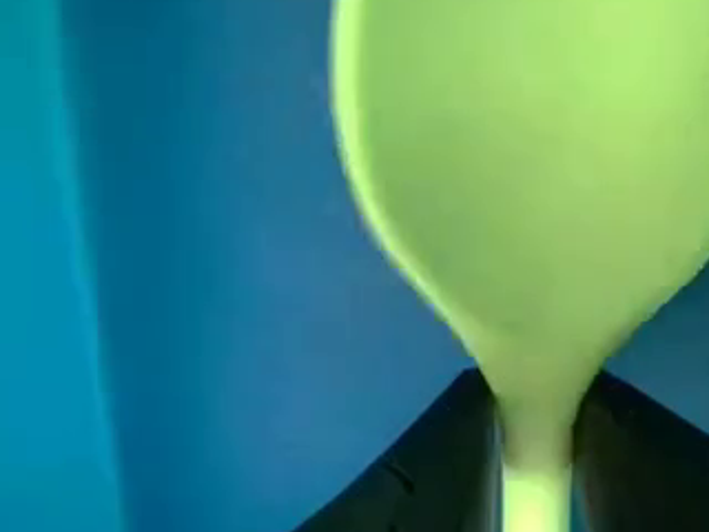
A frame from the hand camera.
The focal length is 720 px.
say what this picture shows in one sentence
a close-up of a light green, spoon-shaped thing in front of a smooth blue surface, with dark parts near the bottom.
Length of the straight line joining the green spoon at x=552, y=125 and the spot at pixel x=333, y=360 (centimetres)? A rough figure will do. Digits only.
8
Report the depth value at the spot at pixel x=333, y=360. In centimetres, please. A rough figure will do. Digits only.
15
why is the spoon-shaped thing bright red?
it isn't red, it's light green.
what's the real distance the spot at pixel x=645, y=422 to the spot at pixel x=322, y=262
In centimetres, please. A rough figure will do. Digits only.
8
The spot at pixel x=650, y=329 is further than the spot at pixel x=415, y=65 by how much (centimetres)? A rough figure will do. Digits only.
3
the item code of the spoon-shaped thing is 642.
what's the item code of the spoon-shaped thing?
its item code is 642.
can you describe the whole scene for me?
a light green, spoon-shaped object fills much of the right side, with its wide part at the top and a narrow neck running down to the bottom edge. behind it is a plain blue surface, with a brighter teal strip along the left. dark, angular shapes sit on both sides of the neck at the bottom.
